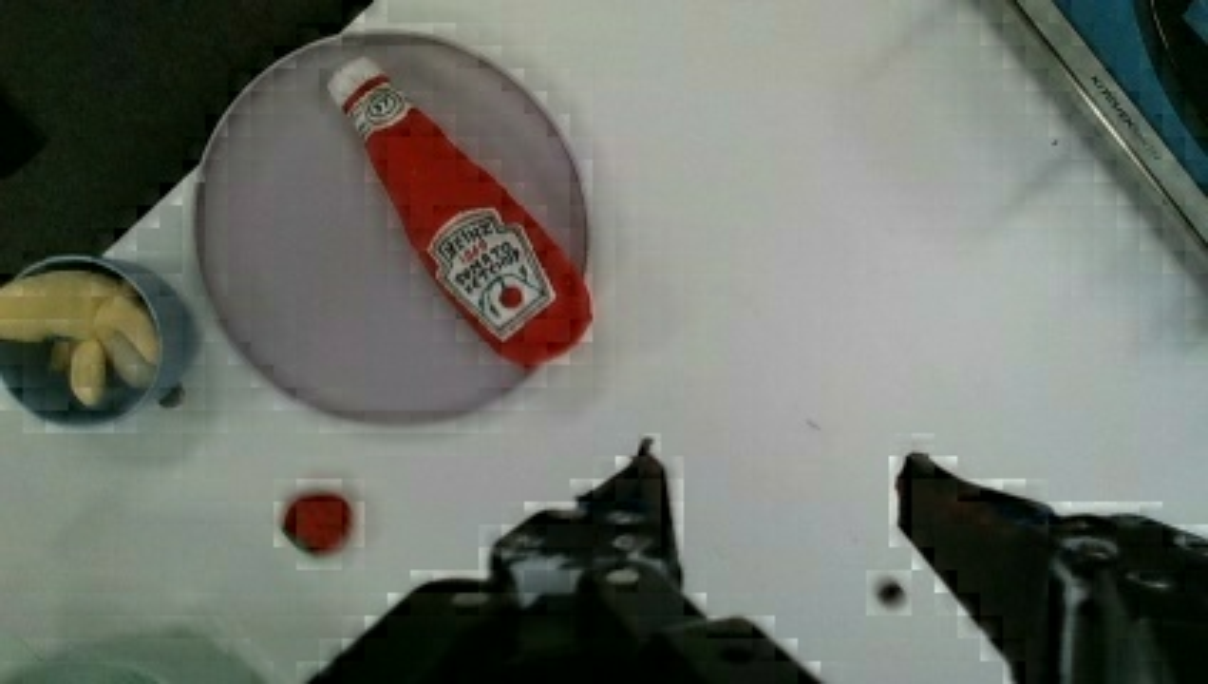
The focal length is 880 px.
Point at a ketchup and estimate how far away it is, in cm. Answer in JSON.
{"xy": [505, 275], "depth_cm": 49.6}
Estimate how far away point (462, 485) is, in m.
0.559
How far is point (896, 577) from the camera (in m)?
0.556
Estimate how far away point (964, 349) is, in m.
0.566
